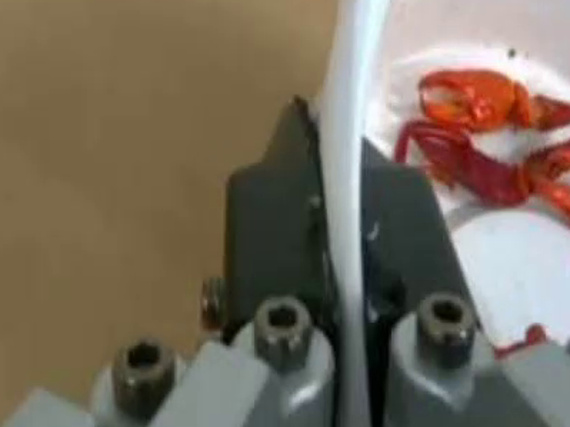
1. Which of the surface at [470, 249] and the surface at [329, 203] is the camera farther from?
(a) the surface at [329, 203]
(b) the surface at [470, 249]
b
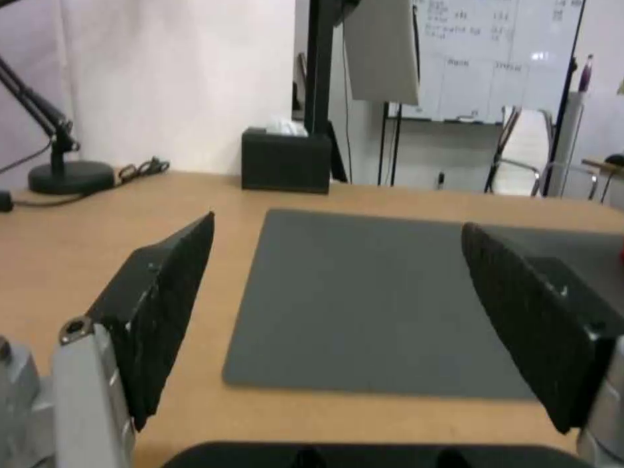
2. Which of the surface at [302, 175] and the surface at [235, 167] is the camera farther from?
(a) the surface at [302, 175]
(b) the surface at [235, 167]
b
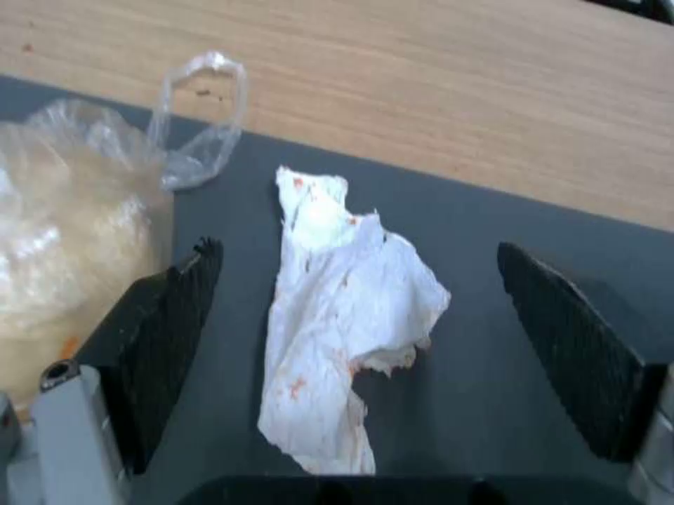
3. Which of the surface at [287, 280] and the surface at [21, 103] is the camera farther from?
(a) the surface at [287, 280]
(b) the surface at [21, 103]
b
